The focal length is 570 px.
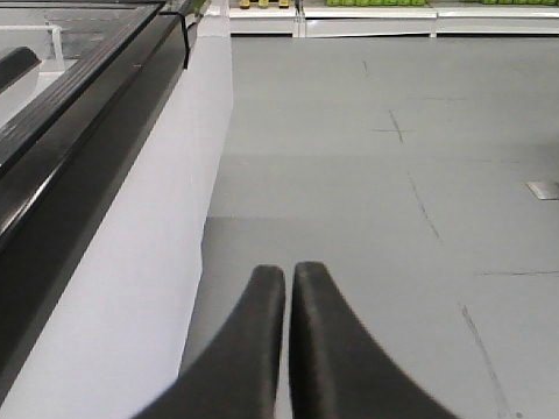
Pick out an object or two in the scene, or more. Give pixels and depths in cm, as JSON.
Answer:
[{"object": "chest freezer", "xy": [72, 79], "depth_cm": 54.7}]

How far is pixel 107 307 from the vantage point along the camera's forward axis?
0.568 m

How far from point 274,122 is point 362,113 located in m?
0.419

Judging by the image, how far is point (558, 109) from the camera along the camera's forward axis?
267.9cm

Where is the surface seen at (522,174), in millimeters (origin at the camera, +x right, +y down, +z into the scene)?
(912, -134, 2146)

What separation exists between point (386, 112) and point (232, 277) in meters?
1.372

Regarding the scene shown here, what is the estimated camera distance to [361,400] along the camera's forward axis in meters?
0.070

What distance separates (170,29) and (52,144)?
1.251 feet

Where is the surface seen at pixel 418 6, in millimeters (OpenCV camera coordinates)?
(967, -1411, 3878)

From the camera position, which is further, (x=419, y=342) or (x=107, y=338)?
(x=419, y=342)

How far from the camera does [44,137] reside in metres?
0.436

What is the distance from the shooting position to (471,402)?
1.284 m

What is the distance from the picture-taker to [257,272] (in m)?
0.105

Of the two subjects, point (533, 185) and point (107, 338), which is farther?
point (533, 185)

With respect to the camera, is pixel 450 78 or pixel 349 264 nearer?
pixel 349 264

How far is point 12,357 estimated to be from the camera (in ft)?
1.091

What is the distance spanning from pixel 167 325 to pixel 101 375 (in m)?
0.288

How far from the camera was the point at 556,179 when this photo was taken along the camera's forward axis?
210.0 centimetres
